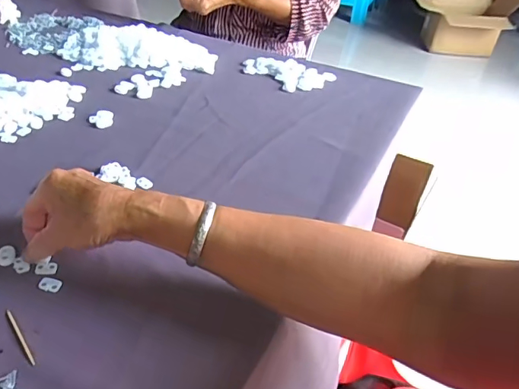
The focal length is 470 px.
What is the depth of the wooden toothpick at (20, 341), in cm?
36.6
